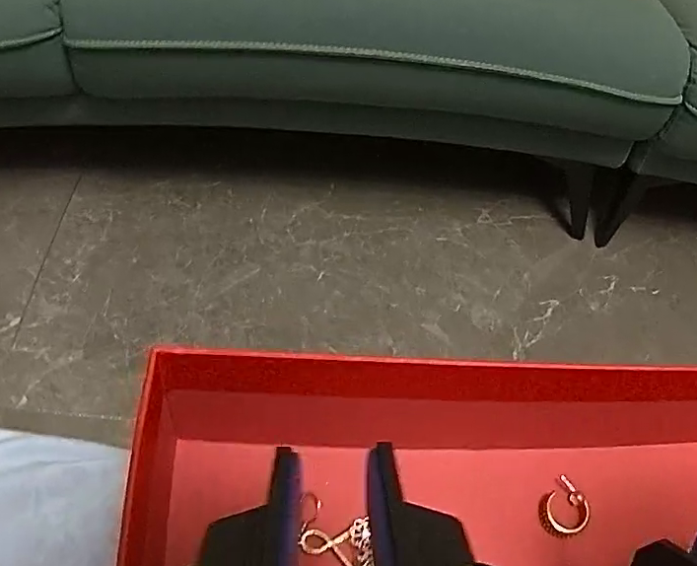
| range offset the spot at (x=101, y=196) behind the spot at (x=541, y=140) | 125 millimeters. |
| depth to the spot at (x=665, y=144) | 688 millimeters. |
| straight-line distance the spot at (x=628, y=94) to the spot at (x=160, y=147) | 674 millimeters. |
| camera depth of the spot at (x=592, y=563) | 173 millimeters. |
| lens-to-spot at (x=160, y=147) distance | 909 millimeters. |
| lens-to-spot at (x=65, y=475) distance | 170 millimeters. |
